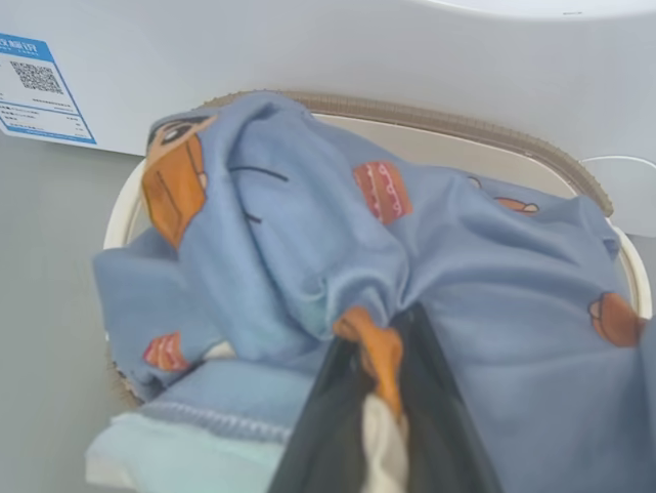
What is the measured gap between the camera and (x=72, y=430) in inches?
13.55

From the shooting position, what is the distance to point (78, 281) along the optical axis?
0.38m

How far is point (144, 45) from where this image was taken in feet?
0.96

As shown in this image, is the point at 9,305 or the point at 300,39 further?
the point at 9,305

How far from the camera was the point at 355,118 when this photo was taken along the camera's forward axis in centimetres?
33.0

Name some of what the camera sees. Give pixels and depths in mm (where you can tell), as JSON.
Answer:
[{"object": "clothes", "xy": [480, 276]}, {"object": "blue label sticker", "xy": [13, 82], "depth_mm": 321}]

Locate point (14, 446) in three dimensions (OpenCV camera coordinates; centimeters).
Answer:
(-19.0, 12.2, 33.6)

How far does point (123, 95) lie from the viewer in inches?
12.98

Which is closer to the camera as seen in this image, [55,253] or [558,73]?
[558,73]

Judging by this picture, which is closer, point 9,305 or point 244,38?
point 244,38

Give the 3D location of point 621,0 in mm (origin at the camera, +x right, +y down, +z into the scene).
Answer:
(158, -133, 250)

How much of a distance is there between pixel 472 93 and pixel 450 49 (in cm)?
4.5

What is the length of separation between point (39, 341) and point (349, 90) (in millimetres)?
263

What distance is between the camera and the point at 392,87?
32.1 cm

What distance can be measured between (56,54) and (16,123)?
3.30 inches

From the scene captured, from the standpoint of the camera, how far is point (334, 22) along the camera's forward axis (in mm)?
275

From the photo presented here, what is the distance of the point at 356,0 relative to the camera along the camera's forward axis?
26.2 centimetres

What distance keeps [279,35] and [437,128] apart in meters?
0.12
